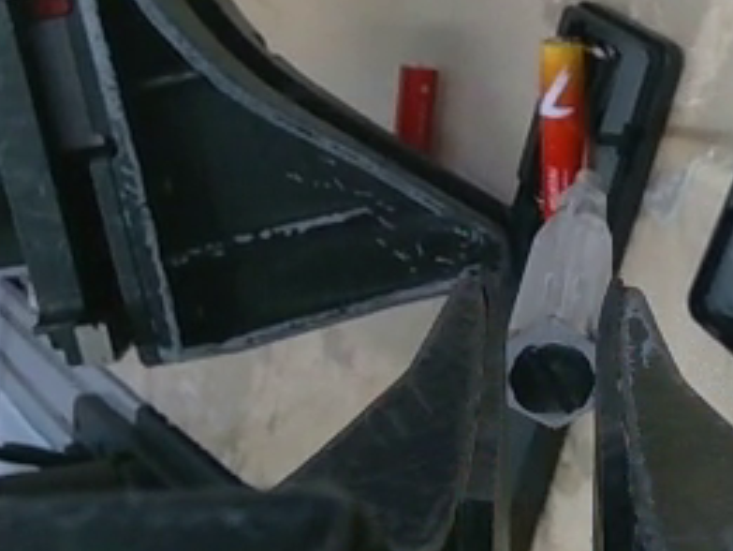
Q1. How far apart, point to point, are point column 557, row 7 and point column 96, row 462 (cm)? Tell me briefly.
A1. Estimated: 34.1 centimeters.

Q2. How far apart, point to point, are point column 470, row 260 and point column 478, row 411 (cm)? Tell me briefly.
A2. Estimated: 16.6 centimeters.

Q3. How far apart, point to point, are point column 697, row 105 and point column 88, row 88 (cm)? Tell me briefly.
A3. Estimated: 13.1 centimeters.

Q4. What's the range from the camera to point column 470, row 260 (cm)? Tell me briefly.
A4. The camera is 26.3 centimeters from point column 470, row 260.

